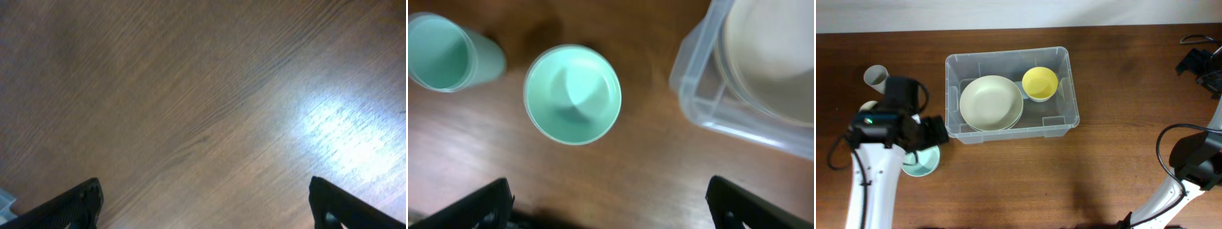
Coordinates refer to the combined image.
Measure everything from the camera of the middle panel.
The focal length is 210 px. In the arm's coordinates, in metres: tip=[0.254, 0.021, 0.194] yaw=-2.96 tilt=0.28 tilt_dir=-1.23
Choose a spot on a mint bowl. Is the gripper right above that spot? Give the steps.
Mint bowl: pixel (573, 95)
Where the gripper would land: (617, 119)
Gap right in the image ≈ -0.063 m
Gap up in the image ≈ 0.025 m
Image right, in the arm's axes = (cos(yaw), sin(yaw)) = (cos(-2.96), sin(-2.96)) = (-0.984, -0.181)
Image up, in the arm's axes = (-sin(yaw), cos(yaw)) = (0.181, -0.984)
Move = gap right × image right + gap up × image up = -0.063 × (-0.984, -0.181) + 0.025 × (0.181, -0.984) = (0.067, -0.013) m
New position = tip + move = (0.254, 0.021) + (0.067, -0.013) = (0.321, 0.008) m
Distance to move = √(0.067² + (-0.013)²) = 0.068 m
Lined up (within 0.02 m)? 0.068 ≥ 0.02, so no
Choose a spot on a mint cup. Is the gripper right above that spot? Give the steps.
Mint cup: pixel (446, 51)
Where the gripper would land: (617, 119)
Gap right in the image ≈ -0.217 m
Gap up in the image ≈ 0.082 m
Image right, in the arm's axes = (cos(yaw), sin(yaw)) = (cos(-2.96), sin(-2.96)) = (-0.984, -0.181)
Image up, in the arm's axes = (-sin(yaw), cos(yaw)) = (0.181, -0.984)
Move = gap right × image right + gap up × image up = -0.217 × (-0.984, -0.181) + 0.082 × (0.181, -0.984) = (0.228, -0.041) m
New position = tip + move = (0.254, 0.021) + (0.228, -0.041) = (0.482, -0.020) m
Distance to move = √(0.228² + (-0.041)²) = 0.232 m
Lined up (within 0.02 m)? 0.232 ≥ 0.02, so no
